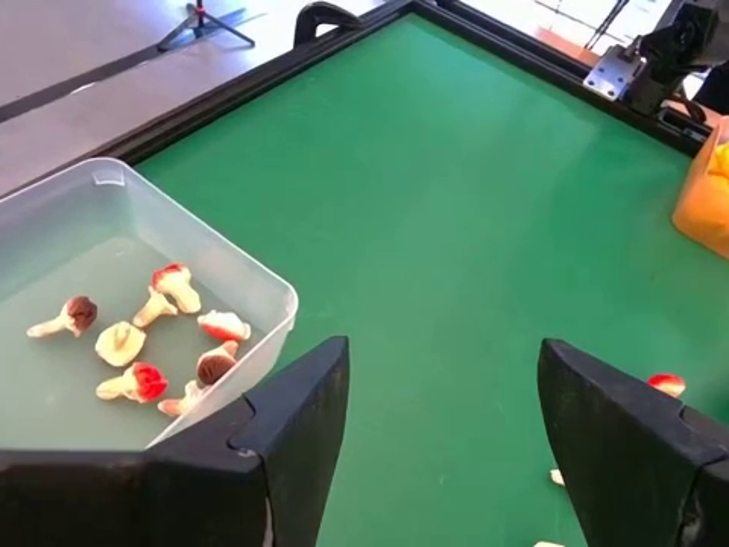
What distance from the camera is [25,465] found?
0.04 meters

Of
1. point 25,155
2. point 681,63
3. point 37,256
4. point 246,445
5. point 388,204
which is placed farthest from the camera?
point 25,155

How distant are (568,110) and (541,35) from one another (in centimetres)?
17.9

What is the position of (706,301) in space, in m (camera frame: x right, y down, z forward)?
(0.346, 0.028, 0.477)

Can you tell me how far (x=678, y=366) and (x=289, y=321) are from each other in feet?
1.13

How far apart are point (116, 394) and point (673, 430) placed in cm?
31.2

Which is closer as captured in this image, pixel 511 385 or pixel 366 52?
pixel 511 385

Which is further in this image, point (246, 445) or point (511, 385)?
point (511, 385)

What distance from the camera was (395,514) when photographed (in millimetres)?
299

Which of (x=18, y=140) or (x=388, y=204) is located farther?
(x=18, y=140)

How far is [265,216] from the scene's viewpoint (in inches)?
16.93

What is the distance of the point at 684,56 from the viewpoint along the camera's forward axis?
58.3 centimetres

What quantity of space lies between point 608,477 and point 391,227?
38.9cm

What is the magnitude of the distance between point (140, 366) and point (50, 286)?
0.327 feet

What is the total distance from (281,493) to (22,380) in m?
0.31

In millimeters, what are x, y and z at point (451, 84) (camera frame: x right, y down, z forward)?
(113, -244, 631)

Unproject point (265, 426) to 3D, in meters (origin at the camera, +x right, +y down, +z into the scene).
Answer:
(-0.014, 0.021, 0.068)

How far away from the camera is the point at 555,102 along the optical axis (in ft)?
2.16

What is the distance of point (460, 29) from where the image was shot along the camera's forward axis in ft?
2.36

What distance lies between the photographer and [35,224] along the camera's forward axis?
0.33m

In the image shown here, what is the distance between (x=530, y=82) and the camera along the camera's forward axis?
2.225 feet

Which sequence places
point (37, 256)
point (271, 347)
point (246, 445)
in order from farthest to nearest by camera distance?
point (37, 256) > point (271, 347) > point (246, 445)

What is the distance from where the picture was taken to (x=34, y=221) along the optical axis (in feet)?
1.07
